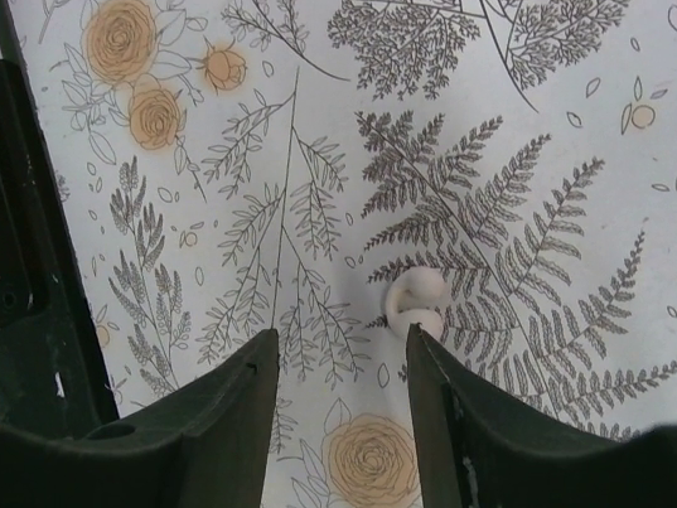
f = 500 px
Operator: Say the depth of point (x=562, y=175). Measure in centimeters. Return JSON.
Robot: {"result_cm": 17.3}
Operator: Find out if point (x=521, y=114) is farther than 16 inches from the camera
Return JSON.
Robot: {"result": false}
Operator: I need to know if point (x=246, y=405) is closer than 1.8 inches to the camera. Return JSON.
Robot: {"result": false}
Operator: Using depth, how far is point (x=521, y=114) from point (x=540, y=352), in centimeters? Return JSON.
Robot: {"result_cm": 8.6}
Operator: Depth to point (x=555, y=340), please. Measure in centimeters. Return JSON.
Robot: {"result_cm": 17.3}
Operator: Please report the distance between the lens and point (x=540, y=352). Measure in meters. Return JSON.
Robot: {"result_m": 0.175}
